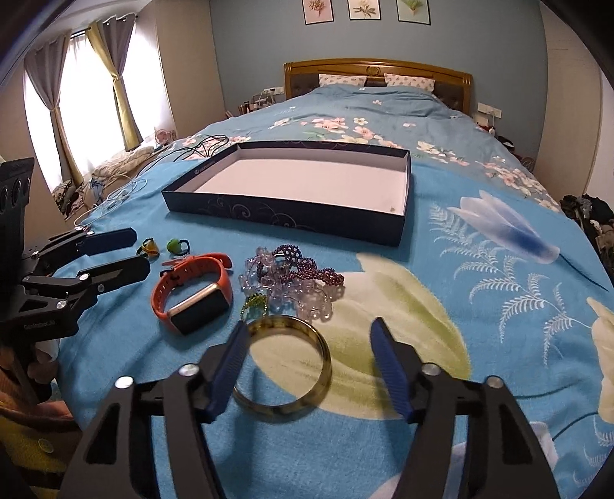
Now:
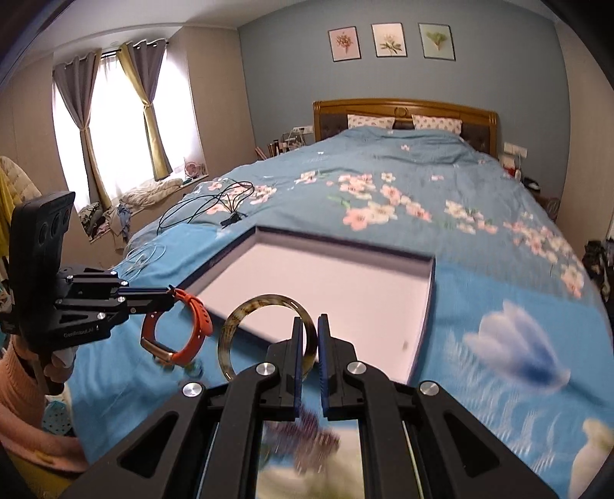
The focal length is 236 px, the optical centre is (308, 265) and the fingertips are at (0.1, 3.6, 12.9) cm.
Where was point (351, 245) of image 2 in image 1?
[332, 146]
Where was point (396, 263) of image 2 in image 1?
[375, 159]
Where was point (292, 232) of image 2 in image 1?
[274, 143]
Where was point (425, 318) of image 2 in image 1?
[407, 192]
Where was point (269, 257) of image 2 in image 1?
[253, 166]
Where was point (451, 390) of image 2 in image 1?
[447, 242]
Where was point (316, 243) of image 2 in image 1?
[298, 149]
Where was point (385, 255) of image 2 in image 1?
[364, 152]
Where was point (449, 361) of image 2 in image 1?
[437, 222]
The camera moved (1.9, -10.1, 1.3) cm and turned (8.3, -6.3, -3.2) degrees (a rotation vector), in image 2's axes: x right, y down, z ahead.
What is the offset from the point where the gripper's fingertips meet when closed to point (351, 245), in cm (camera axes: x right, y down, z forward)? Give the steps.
Match in image 1: (332, 146)
Lens distortion: too large to triangulate
Depth by eye ≈ 33.4 cm
Right of the camera = (x - centre x) · depth / focal length = (351 - 308) · 33.4 / 236 = 6.1 cm
Down from the camera = (y - centre y) · depth / focal length = (245 - 265) · 33.4 / 236 = -2.8 cm
From the fingertips = (right, down, depth) - fingertips = (6.1, -2.8, 33.4) - (0.1, 3.6, 12.9) = (6.0, -6.4, 20.5) cm
If I closed now, would that point be between the fingertips? no
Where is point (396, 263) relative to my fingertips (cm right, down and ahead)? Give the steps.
Match in image 1: (375, 159)
Lens distortion: too large to triangulate
Depth by eye ≈ 30.7 cm
Right of the camera ≈ 12.0 cm
Down from the camera ≈ -0.4 cm
From the fingertips = (right, down, depth) - fingertips = (12.0, -0.4, 30.7) - (0.1, 3.6, 12.9) = (11.9, -4.0, 17.8) cm
If I closed now, would that point be between the fingertips? no
